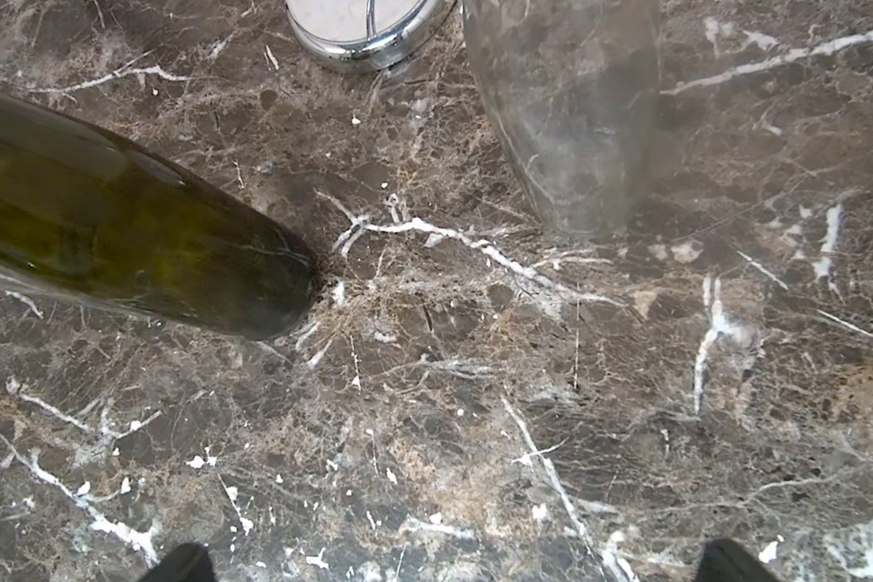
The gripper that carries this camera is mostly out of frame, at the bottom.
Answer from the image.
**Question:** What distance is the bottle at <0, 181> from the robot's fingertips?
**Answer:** 204 mm

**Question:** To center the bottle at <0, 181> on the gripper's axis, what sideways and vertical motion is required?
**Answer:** 164 mm to the left, 28 mm up

